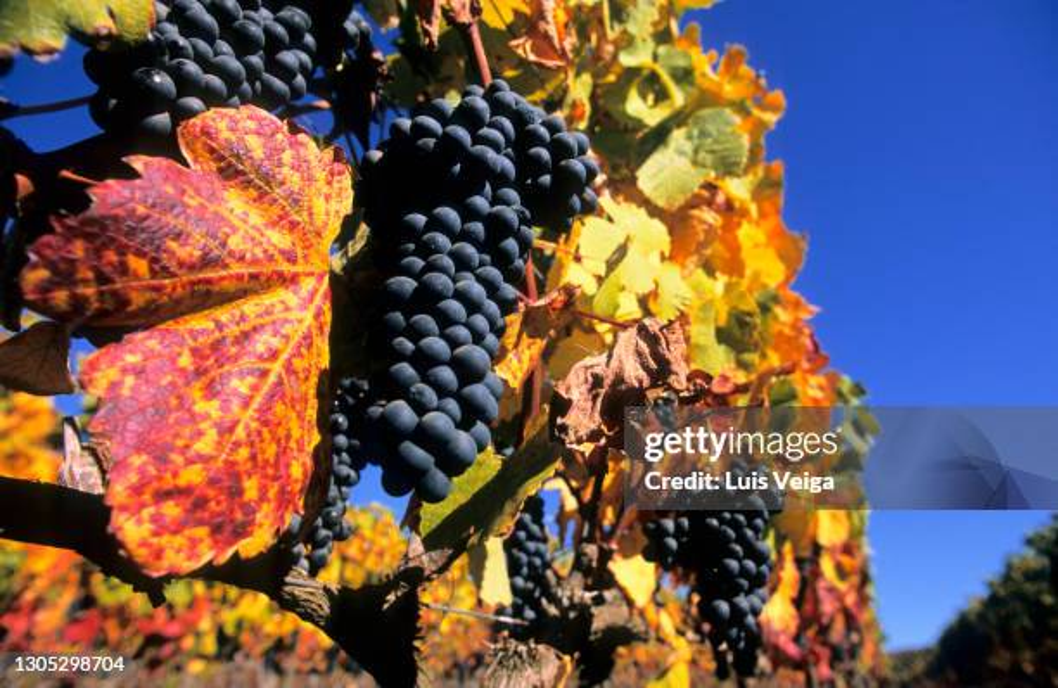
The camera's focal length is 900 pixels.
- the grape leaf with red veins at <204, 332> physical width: 9.8 centimetres
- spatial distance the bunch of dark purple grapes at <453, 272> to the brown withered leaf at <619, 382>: 10.3 centimetres
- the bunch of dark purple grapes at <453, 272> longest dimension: 16.3 centimetres
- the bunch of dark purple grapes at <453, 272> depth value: 34.0 centimetres
